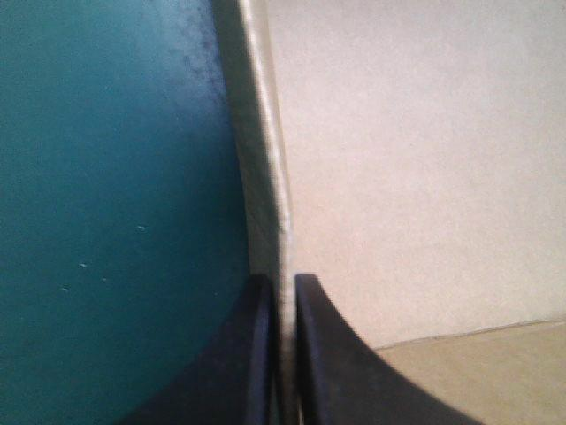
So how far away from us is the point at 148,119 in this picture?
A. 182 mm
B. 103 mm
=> A
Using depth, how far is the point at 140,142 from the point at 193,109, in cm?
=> 2.6 cm
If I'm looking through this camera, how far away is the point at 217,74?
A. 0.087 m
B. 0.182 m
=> B
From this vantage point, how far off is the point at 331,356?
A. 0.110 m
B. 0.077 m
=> B
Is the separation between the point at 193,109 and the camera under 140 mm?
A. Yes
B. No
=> B
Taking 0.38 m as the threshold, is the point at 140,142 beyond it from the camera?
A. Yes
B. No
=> B
